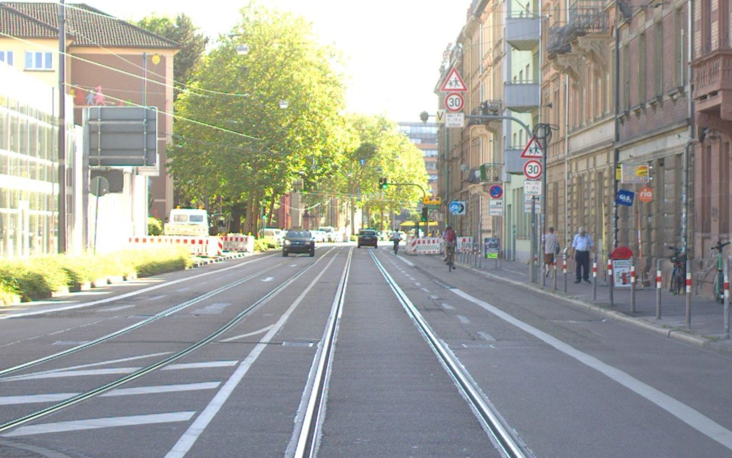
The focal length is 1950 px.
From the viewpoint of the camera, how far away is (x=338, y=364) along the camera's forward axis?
68.7ft

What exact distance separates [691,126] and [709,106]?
290 centimetres

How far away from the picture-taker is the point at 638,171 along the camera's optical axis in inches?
2154

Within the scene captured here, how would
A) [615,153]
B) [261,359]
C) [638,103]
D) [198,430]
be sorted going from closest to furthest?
[198,430] → [261,359] → [638,103] → [615,153]

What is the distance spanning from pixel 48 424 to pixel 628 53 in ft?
155

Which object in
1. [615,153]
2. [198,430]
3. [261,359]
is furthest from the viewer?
[615,153]

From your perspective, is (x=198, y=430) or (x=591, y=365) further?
(x=591, y=365)

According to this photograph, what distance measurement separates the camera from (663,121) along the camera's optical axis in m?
52.6

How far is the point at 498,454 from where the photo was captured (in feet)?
43.0

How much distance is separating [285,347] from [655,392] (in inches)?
260

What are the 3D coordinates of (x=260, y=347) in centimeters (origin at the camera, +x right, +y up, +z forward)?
(-128, -142, 2349)

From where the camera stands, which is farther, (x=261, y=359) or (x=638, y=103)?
(x=638, y=103)

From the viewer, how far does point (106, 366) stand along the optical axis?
20.2 meters

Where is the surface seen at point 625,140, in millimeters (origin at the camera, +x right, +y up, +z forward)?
(7892, 2666, 59157)

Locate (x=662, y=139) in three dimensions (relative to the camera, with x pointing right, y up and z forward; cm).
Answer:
(804, 241, 5285)

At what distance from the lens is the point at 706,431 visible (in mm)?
14775

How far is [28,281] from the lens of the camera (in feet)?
136

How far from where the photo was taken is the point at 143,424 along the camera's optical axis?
14.6m

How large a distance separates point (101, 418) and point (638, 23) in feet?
144

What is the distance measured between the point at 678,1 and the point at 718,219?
757 cm

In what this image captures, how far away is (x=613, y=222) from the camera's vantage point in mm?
63332

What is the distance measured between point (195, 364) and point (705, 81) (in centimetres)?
2794

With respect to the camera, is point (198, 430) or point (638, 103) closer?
point (198, 430)
